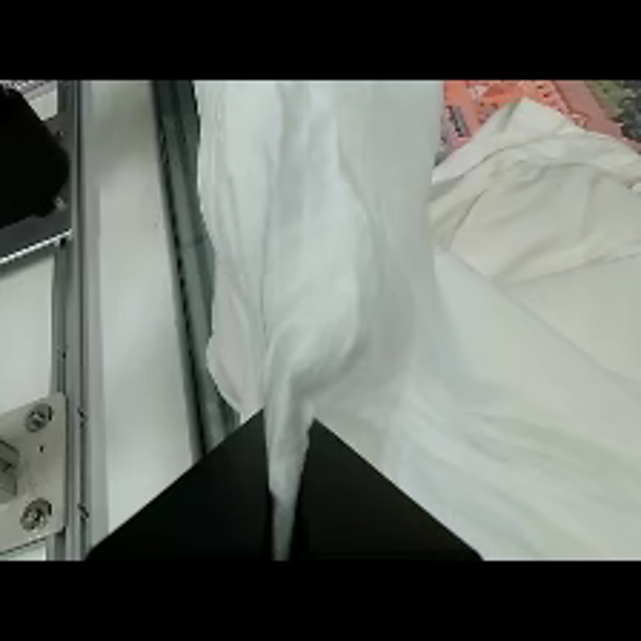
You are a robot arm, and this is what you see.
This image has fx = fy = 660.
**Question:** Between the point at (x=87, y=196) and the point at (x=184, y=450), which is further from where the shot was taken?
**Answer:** The point at (x=87, y=196) is more distant.

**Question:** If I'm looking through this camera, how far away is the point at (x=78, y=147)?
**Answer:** Looks like 25.7 in.

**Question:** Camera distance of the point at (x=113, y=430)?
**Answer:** It's roughly 17.8 in from the lens.

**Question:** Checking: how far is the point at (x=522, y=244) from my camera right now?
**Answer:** 14.0 in or so.

